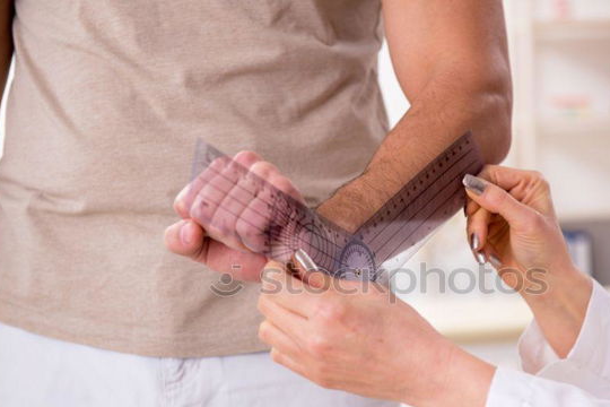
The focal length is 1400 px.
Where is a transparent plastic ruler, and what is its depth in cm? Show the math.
Location: (311, 232)
Opposite edges: (191, 214), (462, 207)
Apparent span = sqrt((462 - 191)**2 + (214 - 207)**2) = 271 px
True span ~ 25.7 cm
Depth = focal length * true span / apparent span = 1400 * 25.7 / 271 = 132.8 cm
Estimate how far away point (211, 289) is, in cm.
142.4
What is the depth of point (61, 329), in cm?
145.4
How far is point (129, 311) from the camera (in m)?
1.430
